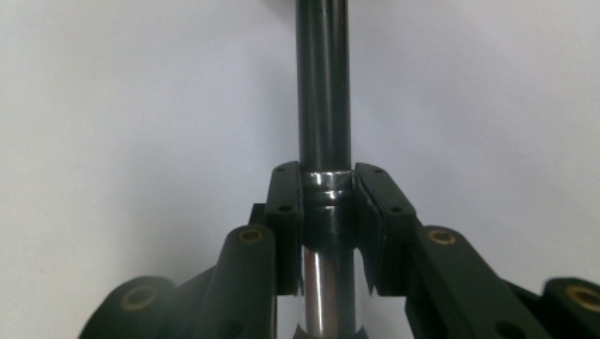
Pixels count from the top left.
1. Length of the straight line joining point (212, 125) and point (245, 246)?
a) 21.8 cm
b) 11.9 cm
b) 11.9 cm
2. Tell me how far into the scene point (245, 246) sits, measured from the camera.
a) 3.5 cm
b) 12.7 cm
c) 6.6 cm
c) 6.6 cm
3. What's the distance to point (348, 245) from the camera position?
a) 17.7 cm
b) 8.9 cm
b) 8.9 cm
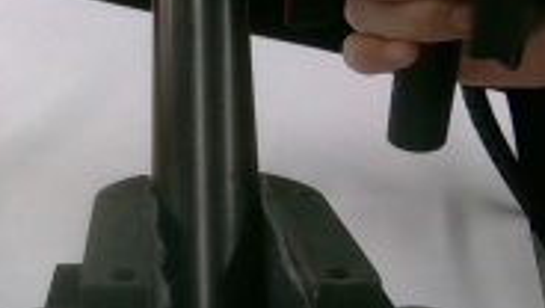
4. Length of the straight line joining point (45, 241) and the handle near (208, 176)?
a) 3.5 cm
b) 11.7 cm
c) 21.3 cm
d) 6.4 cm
c) 21.3 cm
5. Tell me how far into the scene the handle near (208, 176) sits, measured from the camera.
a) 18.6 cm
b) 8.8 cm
b) 8.8 cm
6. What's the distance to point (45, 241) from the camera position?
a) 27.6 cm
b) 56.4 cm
a) 27.6 cm
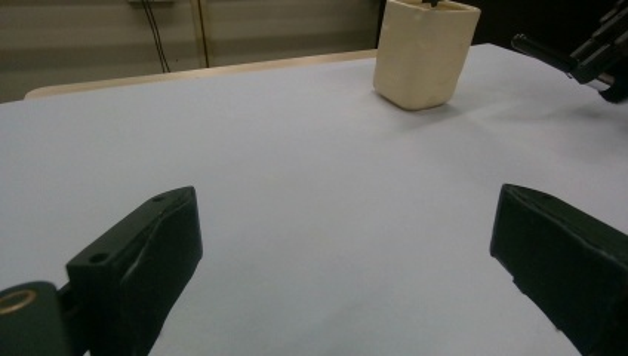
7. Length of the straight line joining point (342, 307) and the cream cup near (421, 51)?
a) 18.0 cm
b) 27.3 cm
b) 27.3 cm
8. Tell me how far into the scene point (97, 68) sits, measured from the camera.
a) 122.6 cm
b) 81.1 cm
a) 122.6 cm
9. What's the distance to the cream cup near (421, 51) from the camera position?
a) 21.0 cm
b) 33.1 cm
b) 33.1 cm
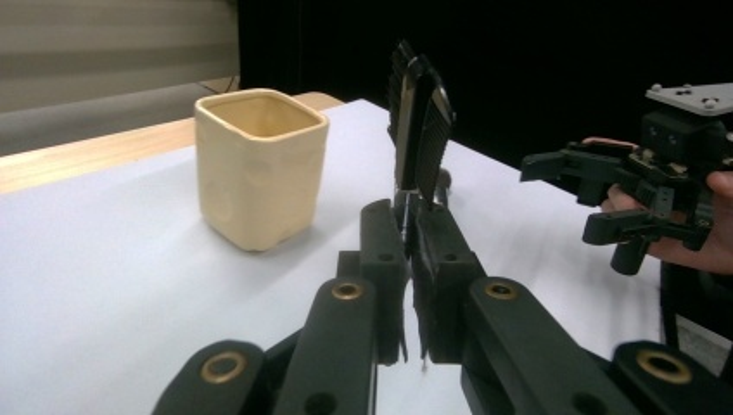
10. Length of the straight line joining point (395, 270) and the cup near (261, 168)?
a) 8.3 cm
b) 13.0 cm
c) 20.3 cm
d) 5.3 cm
c) 20.3 cm
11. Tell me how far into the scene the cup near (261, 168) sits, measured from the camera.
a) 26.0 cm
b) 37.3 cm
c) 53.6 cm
a) 26.0 cm
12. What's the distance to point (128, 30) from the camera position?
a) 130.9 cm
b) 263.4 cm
a) 130.9 cm
